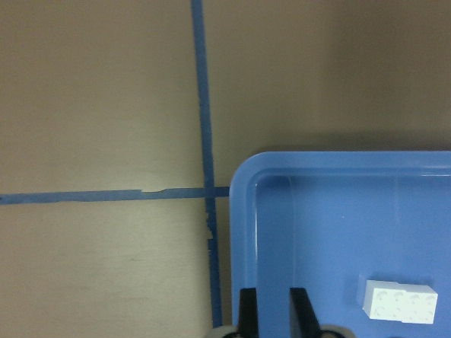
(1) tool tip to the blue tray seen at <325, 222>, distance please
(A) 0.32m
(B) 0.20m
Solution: (B)
